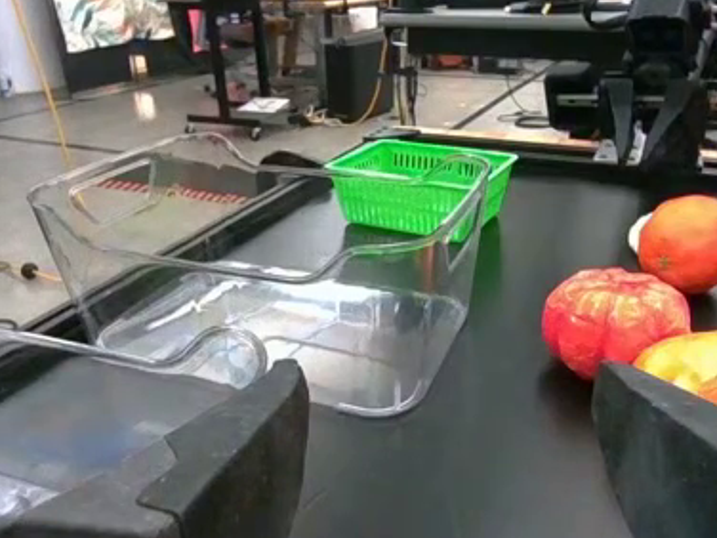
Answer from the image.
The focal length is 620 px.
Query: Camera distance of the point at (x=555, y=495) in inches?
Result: approximately 11.0 inches
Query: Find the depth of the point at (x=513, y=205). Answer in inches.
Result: approximately 24.7 inches
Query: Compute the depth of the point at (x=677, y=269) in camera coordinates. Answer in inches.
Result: approximately 16.5 inches
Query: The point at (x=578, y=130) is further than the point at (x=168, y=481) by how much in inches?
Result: approximately 19.8 inches
